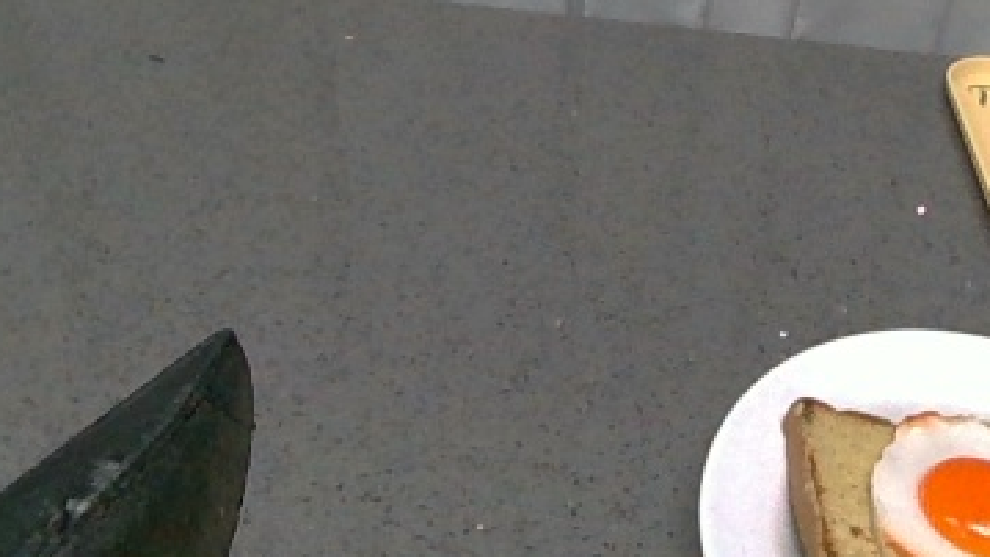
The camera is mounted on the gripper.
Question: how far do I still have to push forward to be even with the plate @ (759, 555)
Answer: 0.176 m.

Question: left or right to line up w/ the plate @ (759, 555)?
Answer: Right.

